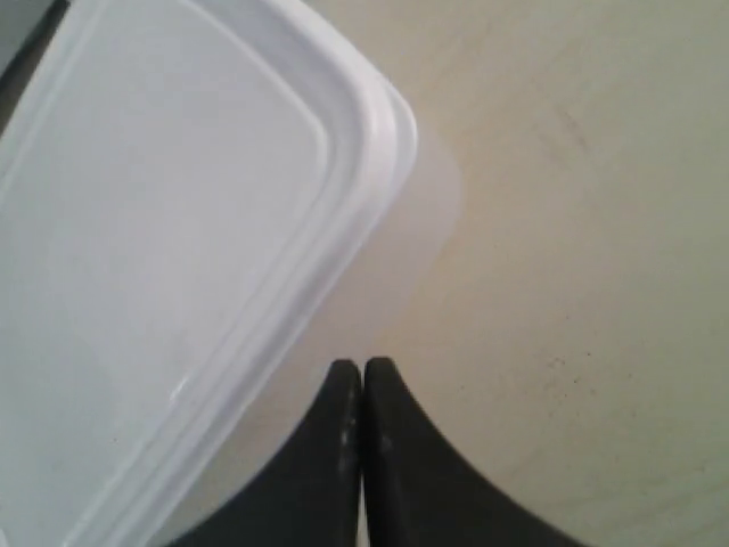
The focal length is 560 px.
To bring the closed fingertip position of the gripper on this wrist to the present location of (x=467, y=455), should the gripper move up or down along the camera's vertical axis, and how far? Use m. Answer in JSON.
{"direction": "down", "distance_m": 0.025}

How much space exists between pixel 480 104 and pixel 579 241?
50 millimetres

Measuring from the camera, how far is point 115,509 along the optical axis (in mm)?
224

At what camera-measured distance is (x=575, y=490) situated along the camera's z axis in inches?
5.54

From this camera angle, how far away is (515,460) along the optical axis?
5.90 inches

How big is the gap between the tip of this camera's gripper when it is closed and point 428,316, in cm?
5.3

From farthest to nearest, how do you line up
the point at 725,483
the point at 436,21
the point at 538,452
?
1. the point at 436,21
2. the point at 538,452
3. the point at 725,483

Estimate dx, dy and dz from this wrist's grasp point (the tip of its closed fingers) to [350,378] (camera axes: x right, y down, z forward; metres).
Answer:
(-0.002, -0.008, -0.016)

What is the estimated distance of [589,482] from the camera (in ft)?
0.46

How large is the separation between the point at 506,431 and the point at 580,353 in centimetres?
2.9

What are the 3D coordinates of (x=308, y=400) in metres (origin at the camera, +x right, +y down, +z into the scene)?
(-0.018, 0.050, 0.187)

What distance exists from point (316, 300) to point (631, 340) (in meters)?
0.10

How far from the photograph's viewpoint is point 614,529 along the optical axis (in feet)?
0.44

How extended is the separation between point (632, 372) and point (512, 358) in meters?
0.03

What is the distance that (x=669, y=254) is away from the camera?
13.5cm

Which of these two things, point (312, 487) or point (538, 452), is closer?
point (312, 487)

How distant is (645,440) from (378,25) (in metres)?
0.14

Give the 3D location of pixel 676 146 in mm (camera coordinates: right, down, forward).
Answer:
(76, -25, 137)

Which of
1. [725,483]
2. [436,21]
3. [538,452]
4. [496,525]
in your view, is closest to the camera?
[496,525]

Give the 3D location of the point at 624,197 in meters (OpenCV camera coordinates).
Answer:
(0.066, -0.013, 0.142)

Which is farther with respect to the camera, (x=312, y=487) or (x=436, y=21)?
(x=436, y=21)

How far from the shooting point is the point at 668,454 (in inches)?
5.15

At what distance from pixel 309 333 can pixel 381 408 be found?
99 mm

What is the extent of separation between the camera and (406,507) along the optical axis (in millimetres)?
66

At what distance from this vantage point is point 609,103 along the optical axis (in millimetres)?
147

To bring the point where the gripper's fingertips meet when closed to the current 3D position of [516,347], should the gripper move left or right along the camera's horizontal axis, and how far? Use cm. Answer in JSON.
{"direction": "right", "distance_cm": 4.2}
